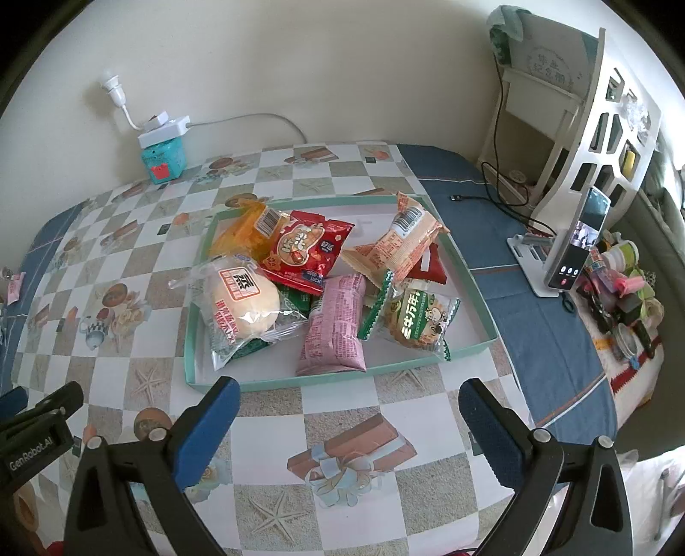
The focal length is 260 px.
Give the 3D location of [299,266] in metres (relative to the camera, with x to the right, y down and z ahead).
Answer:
(-0.043, -0.032, 0.237)

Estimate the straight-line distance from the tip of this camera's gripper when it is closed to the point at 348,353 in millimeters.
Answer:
71

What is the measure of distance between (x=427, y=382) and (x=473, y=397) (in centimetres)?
15.2

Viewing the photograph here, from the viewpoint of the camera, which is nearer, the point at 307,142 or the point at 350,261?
the point at 350,261

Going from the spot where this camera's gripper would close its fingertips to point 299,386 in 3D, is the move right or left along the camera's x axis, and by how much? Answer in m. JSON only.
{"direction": "left", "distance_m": 0.043}

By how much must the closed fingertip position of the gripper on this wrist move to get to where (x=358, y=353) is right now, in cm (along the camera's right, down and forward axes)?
(0.8, 0.5, 7.5)

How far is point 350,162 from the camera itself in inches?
17.85

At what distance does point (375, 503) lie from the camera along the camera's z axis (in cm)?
16.2

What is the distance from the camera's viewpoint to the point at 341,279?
237 millimetres

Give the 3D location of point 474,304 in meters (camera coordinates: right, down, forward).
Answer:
(0.141, 0.004, 0.268)

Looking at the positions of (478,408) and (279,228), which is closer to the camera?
(478,408)

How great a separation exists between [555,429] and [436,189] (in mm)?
415

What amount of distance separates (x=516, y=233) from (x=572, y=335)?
19.8 cm

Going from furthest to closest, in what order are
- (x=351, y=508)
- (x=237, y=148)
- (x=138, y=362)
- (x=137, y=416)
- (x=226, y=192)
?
(x=237, y=148)
(x=226, y=192)
(x=138, y=362)
(x=137, y=416)
(x=351, y=508)

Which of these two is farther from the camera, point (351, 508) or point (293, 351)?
point (293, 351)

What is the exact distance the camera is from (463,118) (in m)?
0.483

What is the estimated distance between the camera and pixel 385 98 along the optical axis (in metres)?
0.439

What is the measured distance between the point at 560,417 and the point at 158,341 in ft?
1.511

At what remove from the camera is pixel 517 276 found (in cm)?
32.0

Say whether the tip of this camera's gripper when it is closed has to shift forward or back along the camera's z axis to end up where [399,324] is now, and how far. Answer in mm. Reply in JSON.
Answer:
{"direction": "forward", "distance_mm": 76}

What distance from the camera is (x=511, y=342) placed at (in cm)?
26.0

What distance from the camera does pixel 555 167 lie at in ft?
1.137

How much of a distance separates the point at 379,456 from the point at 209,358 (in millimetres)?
181

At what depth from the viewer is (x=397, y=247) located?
228 mm

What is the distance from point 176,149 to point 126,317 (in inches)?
14.33

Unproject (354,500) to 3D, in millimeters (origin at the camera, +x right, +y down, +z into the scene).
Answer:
(6, 156, 163)

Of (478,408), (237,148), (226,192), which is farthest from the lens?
(237,148)
